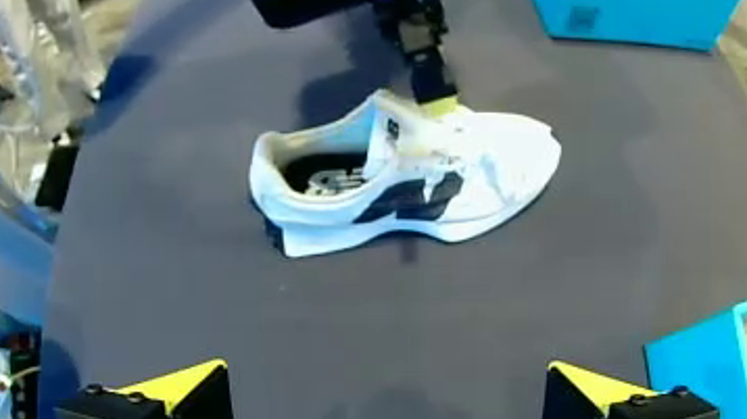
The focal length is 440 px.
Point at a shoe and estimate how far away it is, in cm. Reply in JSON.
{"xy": [403, 178], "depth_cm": 34.7}
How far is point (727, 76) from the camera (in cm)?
52.0
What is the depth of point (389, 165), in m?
0.339
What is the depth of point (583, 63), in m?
0.518
